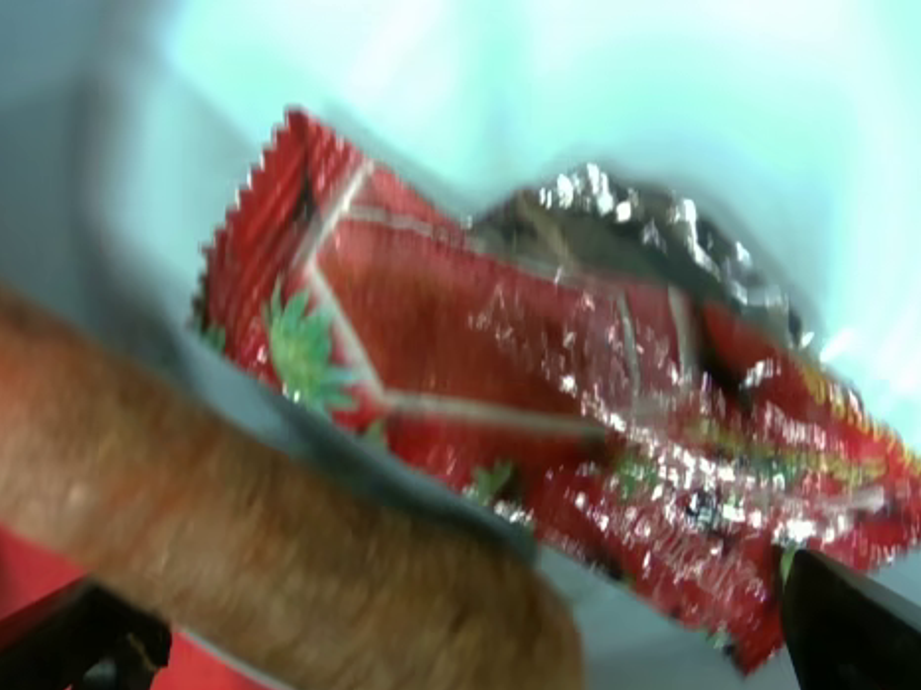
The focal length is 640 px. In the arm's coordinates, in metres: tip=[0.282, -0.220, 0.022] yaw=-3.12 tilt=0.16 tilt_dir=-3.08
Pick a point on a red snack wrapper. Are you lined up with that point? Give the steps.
Red snack wrapper: pixel (586, 394)
Spot straight below the gripper: (472, 585)
Gap right in the image ≈ 0.021 m
Gap up in the image ≈ 0.024 m
Image right, in the arm's axes = (cos(yaw), sin(yaw)) = (cos(-3.12), sin(-3.12)) = (-1.000, -0.022)
Image up, in the arm's axes = (-sin(yaw), cos(yaw)) = (0.022, -1.000)
Move = gap right · image right + gap up · image up = 0.021 · (-1.000, -0.022) + 0.024 · (0.022, -1.000) = (-0.020, -0.024) m
New position = tip + move = (0.282, -0.220) + (-0.020, -0.024) = (0.262, -0.244) m
Length of the move = √((-0.020)² + (-0.024)²) = 0.031 m
Lined up (within 0.02 m)? 0.031 ≥ 0.02, so no
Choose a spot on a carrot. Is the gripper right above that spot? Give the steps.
Carrot: pixel (374, 605)
Spot straight below the gripper: (472, 585)
Gap right in the image ≈ -0.014 m
Gap up in the image ≈ 0.006 m (as if seen from straight overhead; perspective puts the point's pixel below the landing spot)
Image right, in the arm's axes = (cos(yaw), sin(yaw)) = (cos(-3.12), sin(-3.12)) = (-1.000, -0.022)
Image up, in the arm's axes = (-sin(yaw), cos(yaw)) = (0.022, -1.000)
Move = gap right · image right + gap up · image up = -0.014 · (-1.000, -0.022) + 0.006 · (0.022, -1.000) = (0.014, -0.006) m
New position = tip + move = (0.282, -0.220) + (0.014, -0.006) = (0.296, -0.226) m
Length of the move = √(0.014² + (-0.006)²) = 0.015 m
Lined up (within 0.02 m)? 0.015 < 0.02, so yes
